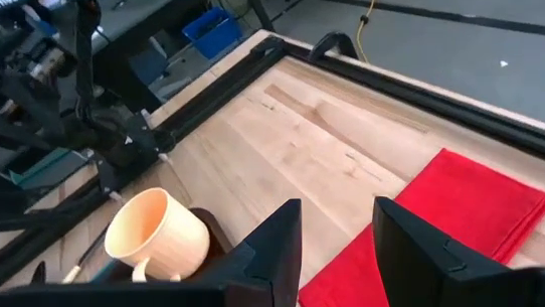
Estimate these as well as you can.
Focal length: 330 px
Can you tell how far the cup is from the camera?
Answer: Approximately 33.5 centimeters.
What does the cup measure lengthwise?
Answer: Approximately 11.3 centimeters.
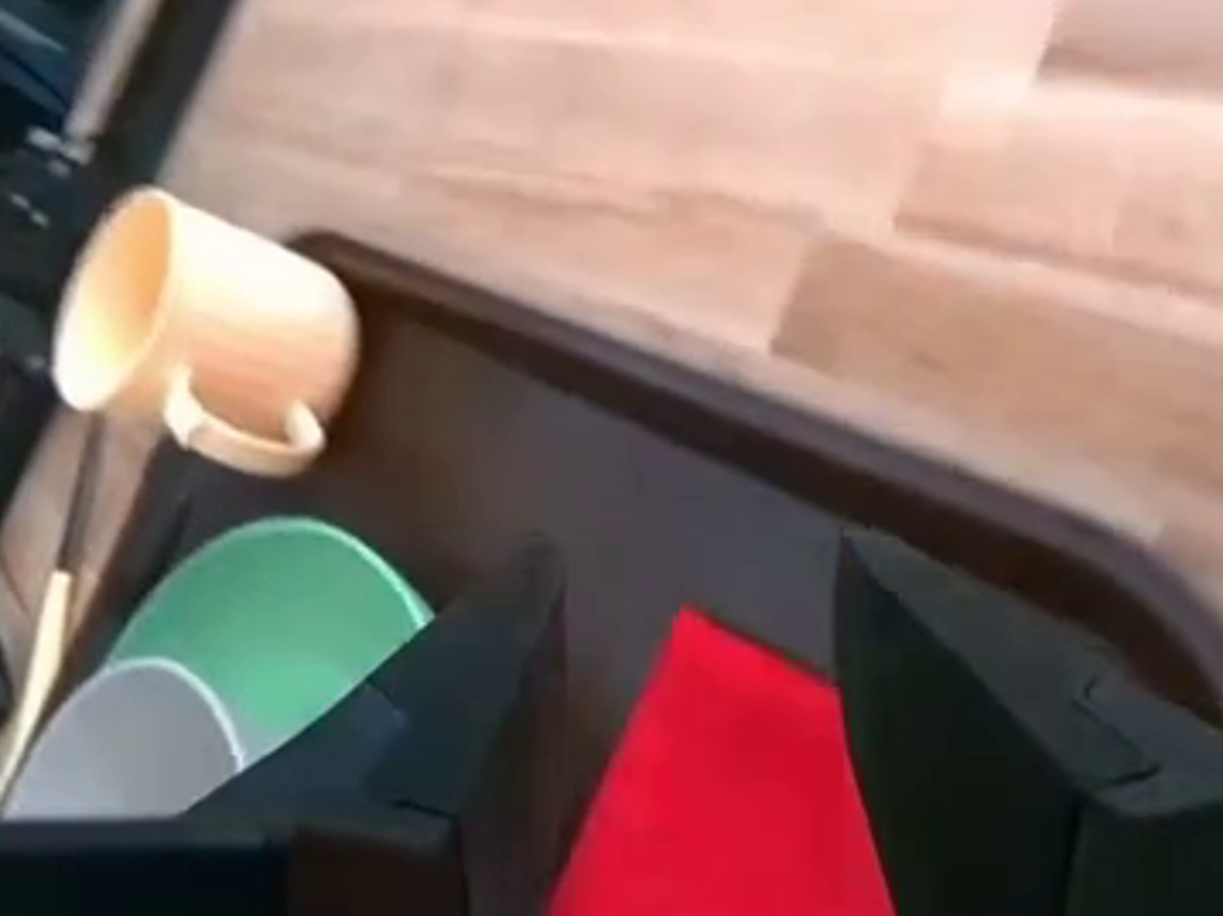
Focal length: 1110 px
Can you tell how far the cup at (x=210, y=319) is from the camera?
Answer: Approximately 39.1 centimeters.
